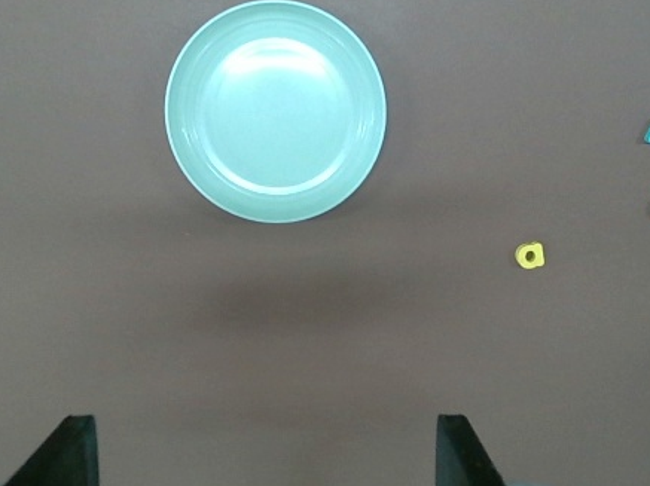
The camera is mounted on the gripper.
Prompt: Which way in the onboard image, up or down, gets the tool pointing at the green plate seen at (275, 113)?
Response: Head up to aim at the green plate seen at (275, 113).

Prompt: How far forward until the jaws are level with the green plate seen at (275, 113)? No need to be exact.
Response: Something like 38 cm.

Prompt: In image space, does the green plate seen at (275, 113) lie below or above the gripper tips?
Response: In the image, the green plate seen at (275, 113) is above the gripper tips.

